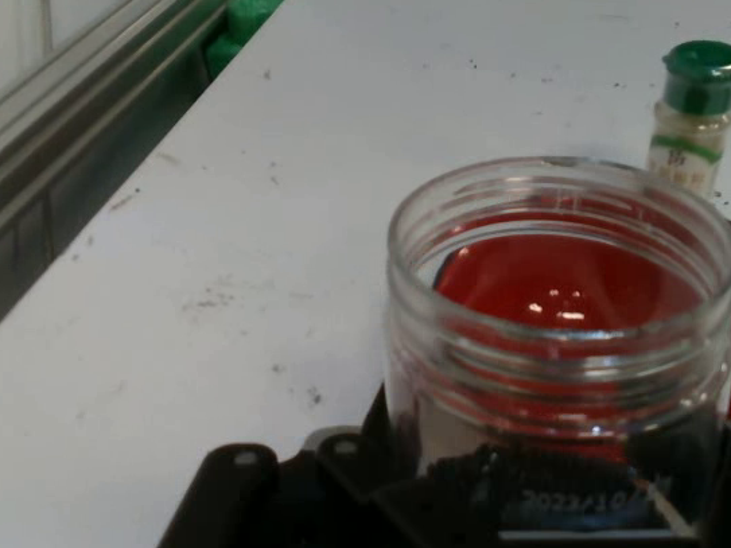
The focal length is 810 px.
Q: Tell me how far into the scene the point at (x=234, y=159) sits, measured from the camera. Give it in centimetres. Digits only.
A: 55.7
Q: What depth does the camera see the point at (x=517, y=128) at (centimetres)? Digits only.
A: 55.6
Q: So is the point at (x=104, y=471) further from the camera than 59 cm, would you say? (Y/N)
A: N
Q: how far away is the point at (x=292, y=15) from the point at (x=116, y=419)
Give it in centimetres. Digits only.
A: 47.0
Q: camera to the point at (x=292, y=15) distance pls
Give it in centimetres. Digits only.
A: 74.0
Q: what depth is the point at (x=325, y=203) at
Give it in centimetres. Digits only.
A: 50.6
Q: Looking at this photo, what's the depth of the point at (x=116, y=419) (centimetres)? Digits only.
A: 38.6
Q: Work out how far the point at (x=444, y=8) is from the camera's viewpoint. Give it in centimetres. Digits only.
A: 72.1
